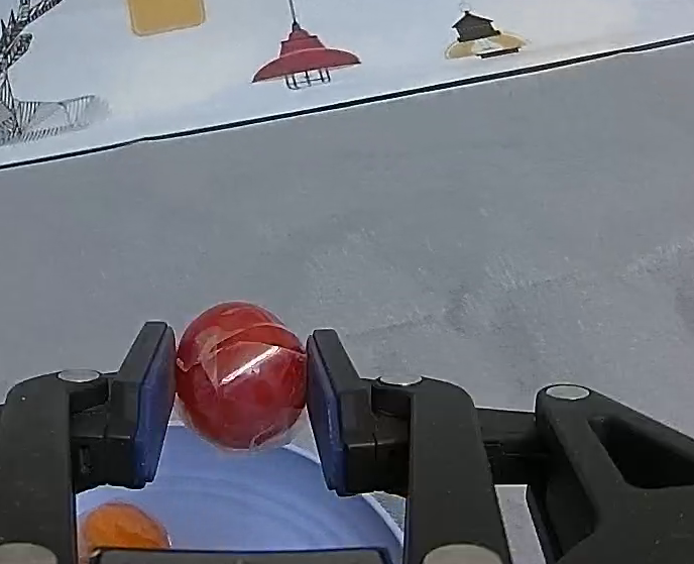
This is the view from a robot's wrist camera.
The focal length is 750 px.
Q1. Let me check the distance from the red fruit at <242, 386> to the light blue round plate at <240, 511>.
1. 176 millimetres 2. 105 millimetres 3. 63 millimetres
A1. 1.

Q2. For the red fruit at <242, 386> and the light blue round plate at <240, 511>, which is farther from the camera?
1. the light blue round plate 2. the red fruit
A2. 1.

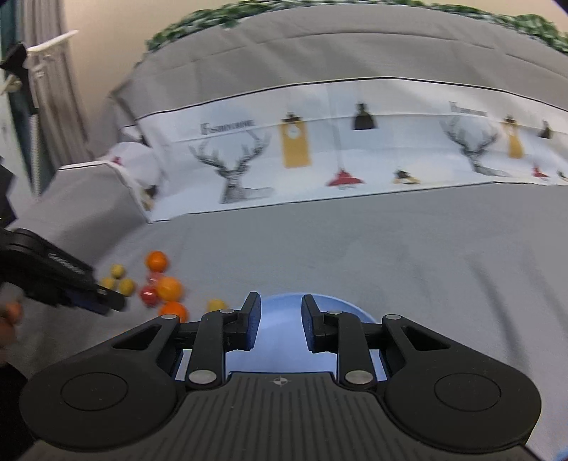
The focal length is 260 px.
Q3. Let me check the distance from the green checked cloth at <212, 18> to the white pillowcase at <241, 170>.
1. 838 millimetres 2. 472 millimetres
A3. 2.

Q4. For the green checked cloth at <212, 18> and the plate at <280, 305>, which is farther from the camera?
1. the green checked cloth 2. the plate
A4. 1.

